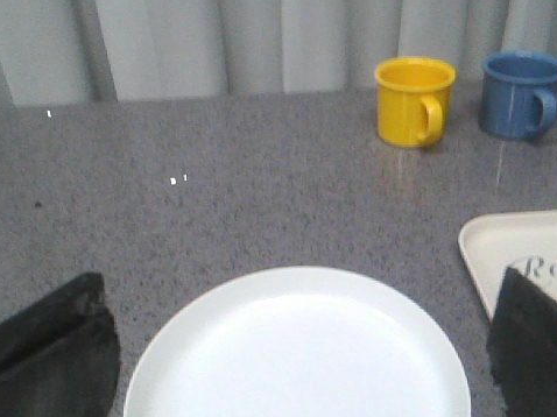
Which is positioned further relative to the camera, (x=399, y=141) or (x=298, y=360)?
(x=399, y=141)

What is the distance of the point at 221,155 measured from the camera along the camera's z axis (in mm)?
570

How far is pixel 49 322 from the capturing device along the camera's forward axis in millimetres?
84

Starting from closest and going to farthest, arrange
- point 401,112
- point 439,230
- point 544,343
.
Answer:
1. point 544,343
2. point 439,230
3. point 401,112

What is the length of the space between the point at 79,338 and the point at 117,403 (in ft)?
0.938

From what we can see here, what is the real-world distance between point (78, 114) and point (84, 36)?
9.1cm

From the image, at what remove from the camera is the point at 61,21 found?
0.640 m

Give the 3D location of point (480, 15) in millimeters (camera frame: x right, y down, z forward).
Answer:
(234, -223, 646)

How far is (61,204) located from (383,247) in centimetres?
28.5

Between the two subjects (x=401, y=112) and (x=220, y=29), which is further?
(x=220, y=29)

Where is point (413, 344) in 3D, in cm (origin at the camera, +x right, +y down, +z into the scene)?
(8.4, 8.4, 35.5)

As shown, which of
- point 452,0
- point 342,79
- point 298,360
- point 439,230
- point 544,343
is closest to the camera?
point 544,343

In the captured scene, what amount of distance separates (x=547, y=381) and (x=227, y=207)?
420mm

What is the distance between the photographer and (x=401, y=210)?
476 mm

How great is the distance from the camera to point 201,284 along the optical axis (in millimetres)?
425

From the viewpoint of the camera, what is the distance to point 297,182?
20.50 inches

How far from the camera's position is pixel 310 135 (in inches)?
23.33

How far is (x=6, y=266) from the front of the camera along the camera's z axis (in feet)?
1.487

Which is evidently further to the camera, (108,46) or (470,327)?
(108,46)

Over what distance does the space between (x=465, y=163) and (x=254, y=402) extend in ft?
1.010

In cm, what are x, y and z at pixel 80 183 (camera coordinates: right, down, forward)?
(-18.2, -2.4, 54.3)

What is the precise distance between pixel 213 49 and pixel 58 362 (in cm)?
60.8

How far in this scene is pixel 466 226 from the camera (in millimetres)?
430
